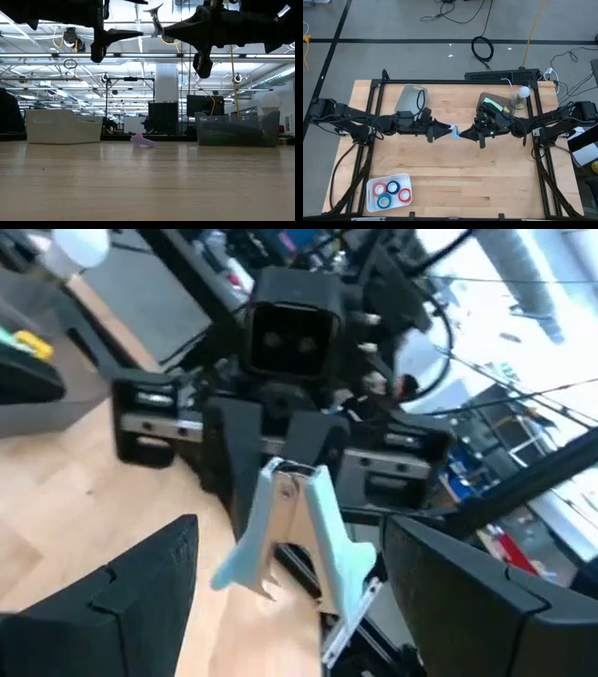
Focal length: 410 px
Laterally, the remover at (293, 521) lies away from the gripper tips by 0.3 cm right.
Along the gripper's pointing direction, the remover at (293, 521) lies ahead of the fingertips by 1.6 cm.
